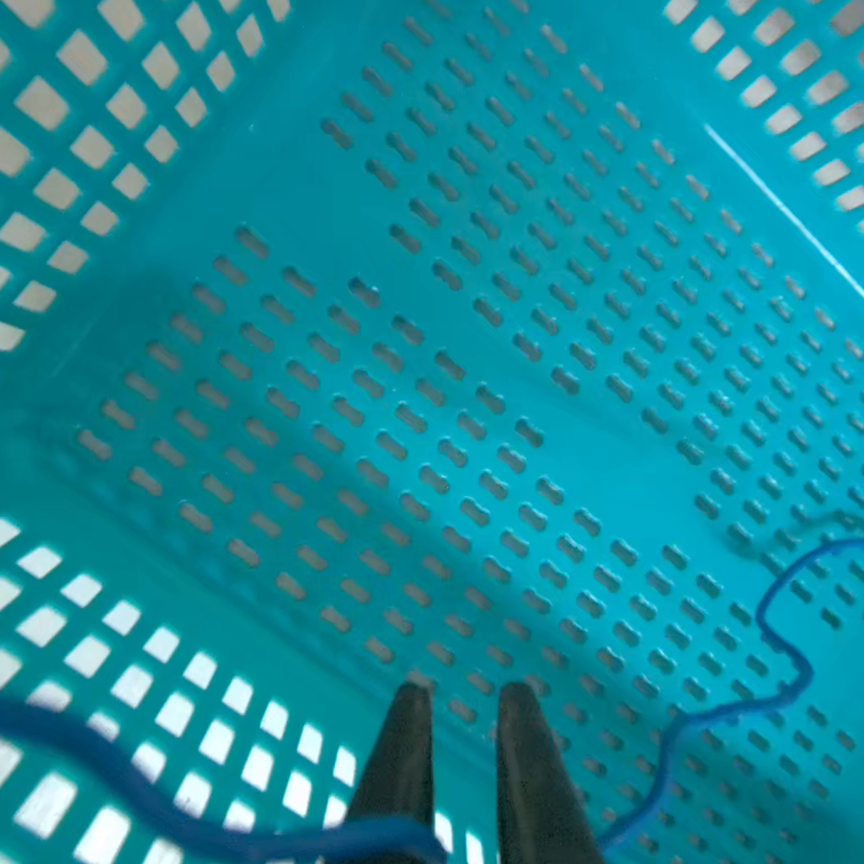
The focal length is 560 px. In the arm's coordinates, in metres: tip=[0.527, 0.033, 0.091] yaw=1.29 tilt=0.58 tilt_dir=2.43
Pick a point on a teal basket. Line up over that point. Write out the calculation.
Teal basket: pixel (313, 296)
Spot straight below the gripper: (397, 602)
Gap right in the image ≈ -0.024 m
Gap up in the image ≈ 0.080 m
Image right, in the arm's axes = (cos(yaw), sin(yaw)) = (cos(1.29), sin(1.29)) = (0.277, 0.961)
Image up, in the arm's axes = (-sin(yaw), cos(yaw)) = (-0.961, 0.277)
Move = gap right × image right + gap up × image up = -0.024 × (0.277, 0.961) + 0.080 × (-0.961, 0.277) = (-0.084, -0.001) m
Target = tip + move = (0.527, 0.033) + (-0.084, -0.001) = (0.443, 0.032) m
Length of the move = √((-0.084)² + (-0.001)²) = 0.084 m
Lined up before the move (within 0.02 m)? 0.084 ≥ 0.02, so no
